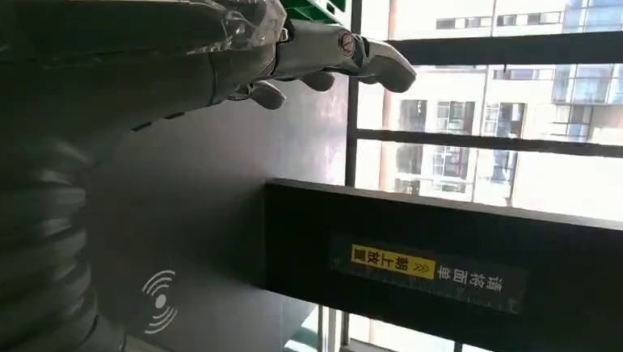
- So how far away from us is point (451, 247) in this picture?
A) 14.2 inches
B) 23.6 inches
C) 8.5 inches
- A
- Estimate how far point (451, 247) lies from point (439, 229) in the physical scene.
A) 0.9 inches
B) 1.7 inches
C) 0.4 inches
- A
- How long would a straight line from point (471, 260) to point (458, 290) be?
A) 1.4 inches
B) 0.8 inches
- A
